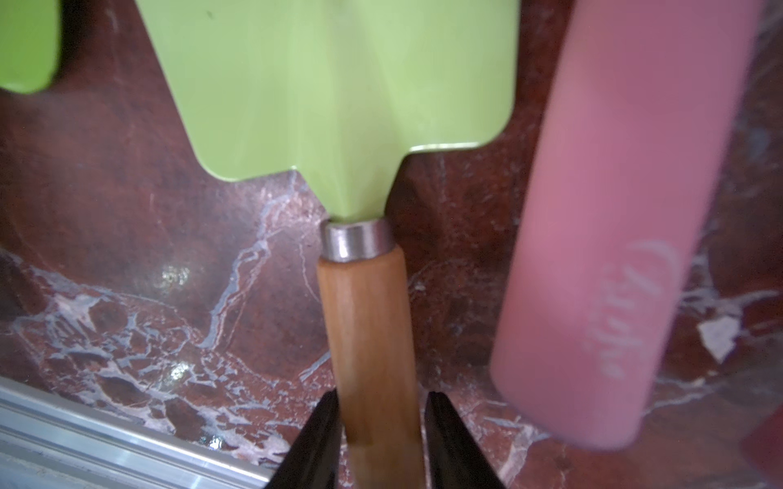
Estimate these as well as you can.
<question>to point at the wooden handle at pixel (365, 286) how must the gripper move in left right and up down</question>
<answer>Shift 0.004 metres left and 0.052 metres up.</answer>
